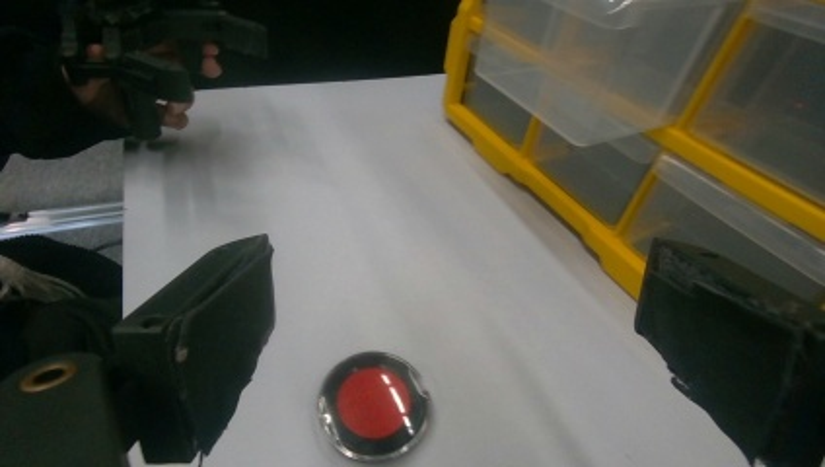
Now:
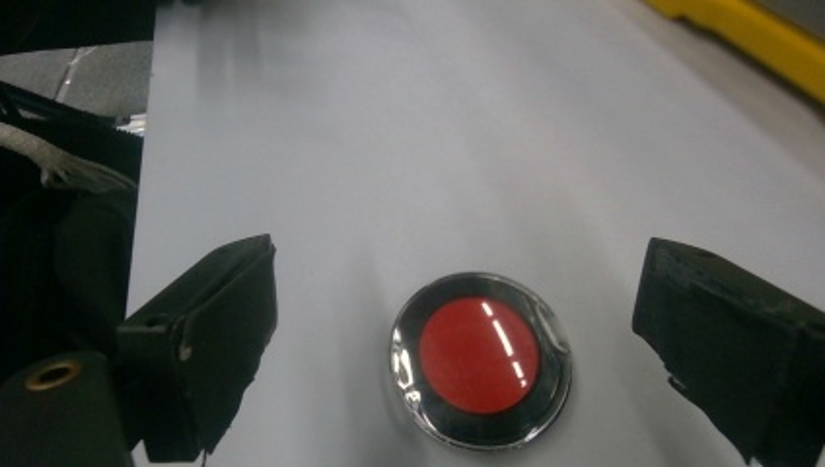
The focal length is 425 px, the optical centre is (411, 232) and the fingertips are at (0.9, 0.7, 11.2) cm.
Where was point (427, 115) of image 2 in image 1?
[340, 243]
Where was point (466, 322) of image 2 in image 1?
[365, 383]
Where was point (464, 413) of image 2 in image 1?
[364, 438]
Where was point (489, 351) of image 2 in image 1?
[380, 399]
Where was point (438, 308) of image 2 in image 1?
[347, 375]
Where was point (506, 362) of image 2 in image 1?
[391, 405]
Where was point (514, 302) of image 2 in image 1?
[395, 369]
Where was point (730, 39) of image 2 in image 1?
[535, 193]
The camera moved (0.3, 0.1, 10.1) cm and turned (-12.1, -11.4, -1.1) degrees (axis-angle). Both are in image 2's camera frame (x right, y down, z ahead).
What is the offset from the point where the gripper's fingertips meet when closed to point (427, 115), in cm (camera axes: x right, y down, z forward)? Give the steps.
Match in image 1: (340, 243)
Lens distortion: small
With the camera's turn undone = (340, 243) rotated by (12.1, 11.4, 1.1) degrees = (426, 152)
Shift in y = 152 - 115 = 37 px
Pixels from centre = 152 - 232 = -80 px
Depth = (focal length · move down - pixels from centre · move ahead) / shift = (425 · 0.1 - (-80) · 10.1) / 37 = (42.5 - (-808)) / 37 = 850.5 / 37 = 23.0 cm
Right of the camera = (x - centre x) · depth / focal length = (427 - 411) · 23.0 / 425 = 0.9 cm
Down from the camera = (y - centre y) · depth / focal length = (115 - 232) · 23.0 / 425 = -6.3 cm
Offset = (right, down, depth) - fingertips = (0.9, -6.3, 23.0) - (0.9, 0.7, 11.2) = (0.0, -7.0, 11.8) cm
Is that point where the fingertips would close? no
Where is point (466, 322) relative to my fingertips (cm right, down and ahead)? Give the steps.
Match in image 1: (365, 383)
Lens distortion: small
With the camera's turn undone = (365, 383) rotated by (12.1, 11.4, 1.1) degrees = (448, 287)
Shift in y = 287 - 322 = -35 px
Pixels from centre = 287 - 232 = 55 px
Depth = (focal length · move down - pixels from centre · move ahead) / shift = (425 · 0.1 - 55 · 10.1) / (-35) = (42.5 - 555.5) / (-35) = -513 / (-35) = 14.7 cm
Right of the camera = (x - centre x) · depth / focal length = (466 - 411) · 14.7 / 425 = 1.9 cm
Down from the camera = (y - centre y) · depth / focal length = (322 - 232) · 14.7 / 425 = 3.1 cm
Offset = (right, down, depth) - fingertips = (1.9, 3.1, 14.7) - (0.9, 0.7, 11.2) = (1.0, 2.4, 3.5) cm
Is that point where the fingertips would close? no
